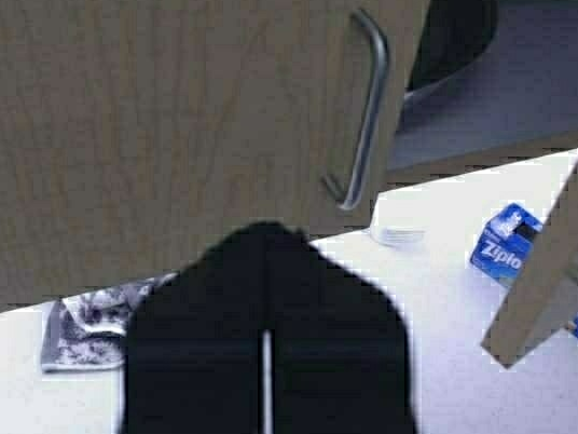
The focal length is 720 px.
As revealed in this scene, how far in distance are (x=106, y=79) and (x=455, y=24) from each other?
186mm

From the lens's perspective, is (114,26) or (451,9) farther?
(451,9)

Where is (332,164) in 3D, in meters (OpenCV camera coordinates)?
(0.022, -0.026, 0.358)

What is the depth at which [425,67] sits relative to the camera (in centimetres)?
36.8

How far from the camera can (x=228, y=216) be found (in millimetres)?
362

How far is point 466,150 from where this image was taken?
418mm

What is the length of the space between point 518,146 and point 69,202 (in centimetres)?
26.8

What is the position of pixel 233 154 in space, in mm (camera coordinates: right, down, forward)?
(-26, -29, 333)

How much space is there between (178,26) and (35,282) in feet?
0.479

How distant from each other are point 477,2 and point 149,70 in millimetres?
178

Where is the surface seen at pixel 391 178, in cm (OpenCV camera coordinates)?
(6.0, -2.3, 42.1)

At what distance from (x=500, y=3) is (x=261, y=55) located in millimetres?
148

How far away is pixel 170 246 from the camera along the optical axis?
0.362 m

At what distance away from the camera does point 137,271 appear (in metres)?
0.365

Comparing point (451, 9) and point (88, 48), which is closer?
point (88, 48)

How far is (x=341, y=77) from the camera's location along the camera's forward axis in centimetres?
31.8

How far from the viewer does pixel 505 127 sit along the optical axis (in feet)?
1.372

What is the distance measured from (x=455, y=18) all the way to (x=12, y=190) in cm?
23.3

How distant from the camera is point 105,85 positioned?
0.283 m

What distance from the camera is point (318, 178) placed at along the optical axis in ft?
1.197
